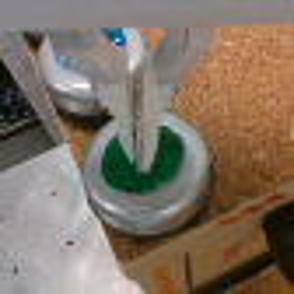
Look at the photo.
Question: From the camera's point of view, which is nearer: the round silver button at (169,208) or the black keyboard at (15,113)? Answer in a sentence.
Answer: The closer one is the round silver button.

